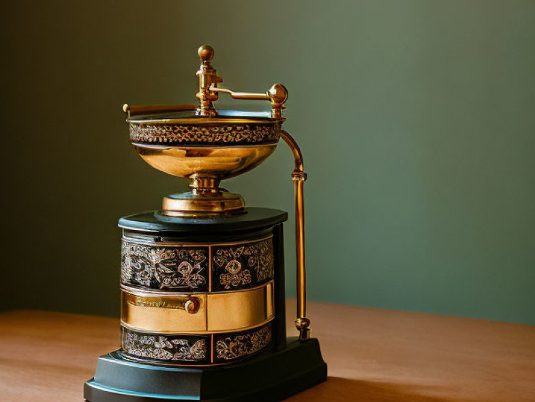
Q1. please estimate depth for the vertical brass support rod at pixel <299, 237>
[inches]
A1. 42.1 in, roughly.

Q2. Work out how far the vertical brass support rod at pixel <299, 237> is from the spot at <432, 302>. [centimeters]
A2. 35.5 cm

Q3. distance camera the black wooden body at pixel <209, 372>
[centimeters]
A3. That's 95.1 cm.

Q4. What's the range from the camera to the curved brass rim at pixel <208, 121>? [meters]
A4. About 0.964 m from the camera.

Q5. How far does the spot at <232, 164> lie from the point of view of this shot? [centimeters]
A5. The spot at <232, 164> sits about 99.8 cm away.

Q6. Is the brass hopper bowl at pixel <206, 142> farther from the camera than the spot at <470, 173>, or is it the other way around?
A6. The spot at <470, 173> is more distant.

